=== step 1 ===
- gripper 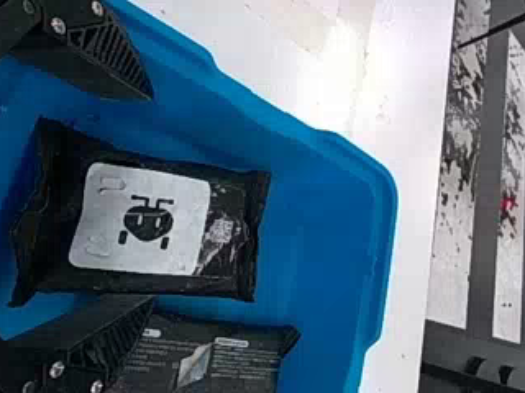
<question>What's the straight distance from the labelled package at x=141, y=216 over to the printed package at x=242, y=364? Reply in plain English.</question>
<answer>The 3D distance between the labelled package at x=141, y=216 and the printed package at x=242, y=364 comes to 11 cm.</answer>
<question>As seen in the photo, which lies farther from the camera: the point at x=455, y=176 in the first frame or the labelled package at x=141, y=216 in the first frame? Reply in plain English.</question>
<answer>When the point at x=455, y=176 in the first frame and the labelled package at x=141, y=216 in the first frame are compared by camera distance, the farther is the point at x=455, y=176 in the first frame.</answer>
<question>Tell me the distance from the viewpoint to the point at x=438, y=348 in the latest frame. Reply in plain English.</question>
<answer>The z-distance from the camera to the point at x=438, y=348 in the latest frame is 171 cm.</answer>
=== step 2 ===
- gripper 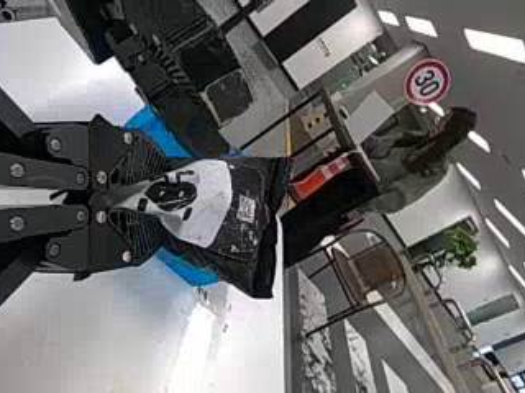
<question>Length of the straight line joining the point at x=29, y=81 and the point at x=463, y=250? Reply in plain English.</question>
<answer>The real-world distance between the point at x=29, y=81 and the point at x=463, y=250 is approximately 680 cm.</answer>
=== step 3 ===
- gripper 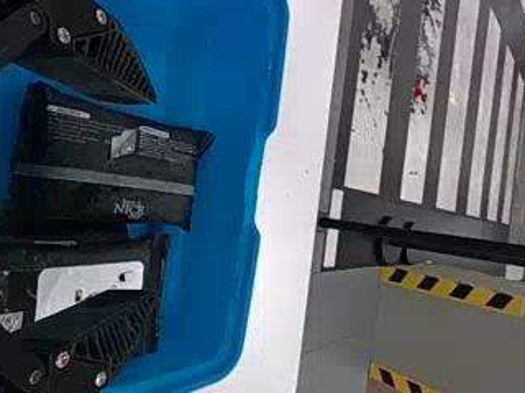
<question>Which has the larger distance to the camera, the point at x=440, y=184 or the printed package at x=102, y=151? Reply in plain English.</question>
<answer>Seen from the camera, of the point at x=440, y=184 and the printed package at x=102, y=151 the further one is the point at x=440, y=184.</answer>
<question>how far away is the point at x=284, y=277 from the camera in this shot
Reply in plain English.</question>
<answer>The camera depth at the point at x=284, y=277 is 44 cm.</answer>
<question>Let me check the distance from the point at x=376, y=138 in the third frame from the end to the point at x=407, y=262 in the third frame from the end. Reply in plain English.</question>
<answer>The actual distance between the point at x=376, y=138 in the third frame from the end and the point at x=407, y=262 in the third frame from the end is close to 14 cm.</answer>
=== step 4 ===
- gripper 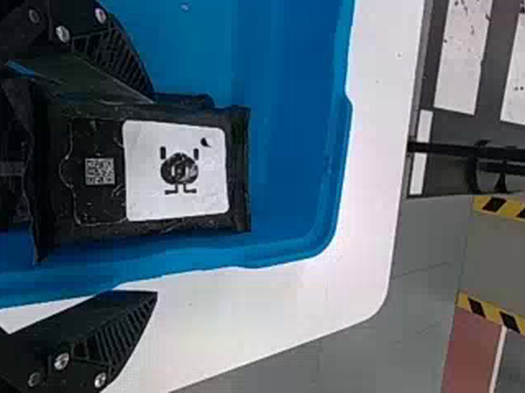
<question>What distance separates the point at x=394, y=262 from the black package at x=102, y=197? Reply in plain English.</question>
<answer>Between the point at x=394, y=262 and the black package at x=102, y=197, the distance is 178 cm.</answer>
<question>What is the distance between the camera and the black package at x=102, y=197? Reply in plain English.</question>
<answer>From where the picture was taken, the black package at x=102, y=197 is about 20 cm away.</answer>
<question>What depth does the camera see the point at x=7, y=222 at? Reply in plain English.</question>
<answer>In camera coordinates, the point at x=7, y=222 has a depth of 22 cm.</answer>
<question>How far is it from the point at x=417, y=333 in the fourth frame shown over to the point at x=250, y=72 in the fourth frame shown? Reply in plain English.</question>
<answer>The direct distance between the point at x=417, y=333 in the fourth frame shown and the point at x=250, y=72 in the fourth frame shown works out to 217 cm.</answer>
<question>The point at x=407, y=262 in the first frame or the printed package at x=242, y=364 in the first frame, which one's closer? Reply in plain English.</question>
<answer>Of the two, the printed package at x=242, y=364 in the first frame and the point at x=407, y=262 in the first frame, the one nearest the camera is the printed package at x=242, y=364 in the first frame.</answer>
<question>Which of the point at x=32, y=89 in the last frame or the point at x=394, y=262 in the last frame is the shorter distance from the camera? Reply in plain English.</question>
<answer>When the point at x=32, y=89 in the last frame and the point at x=394, y=262 in the last frame are compared by distance to the camera, the closer is the point at x=32, y=89 in the last frame.</answer>
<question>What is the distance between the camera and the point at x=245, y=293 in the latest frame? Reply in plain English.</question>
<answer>The point at x=245, y=293 in the latest frame sits 34 cm from the camera.</answer>
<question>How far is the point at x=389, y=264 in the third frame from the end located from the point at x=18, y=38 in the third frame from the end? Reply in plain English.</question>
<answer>The distance separating the point at x=389, y=264 in the third frame from the end and the point at x=18, y=38 in the third frame from the end is roughly 245 cm.</answer>
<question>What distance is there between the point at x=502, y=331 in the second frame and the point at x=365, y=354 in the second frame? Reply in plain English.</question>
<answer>The vector from the point at x=502, y=331 in the second frame to the point at x=365, y=354 in the second frame has a length of 410 cm.</answer>
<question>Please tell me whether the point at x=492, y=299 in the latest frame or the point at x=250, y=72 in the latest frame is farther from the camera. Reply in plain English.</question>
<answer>Checking the point at x=492, y=299 in the latest frame against the point at x=250, y=72 in the latest frame, the farther from the camera turns out to be the point at x=492, y=299 in the latest frame.</answer>
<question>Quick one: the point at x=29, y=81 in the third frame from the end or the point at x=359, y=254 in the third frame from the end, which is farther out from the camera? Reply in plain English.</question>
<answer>Between the point at x=359, y=254 in the third frame from the end and the point at x=29, y=81 in the third frame from the end, the greater distance from the camera belongs to the point at x=359, y=254 in the third frame from the end.</answer>
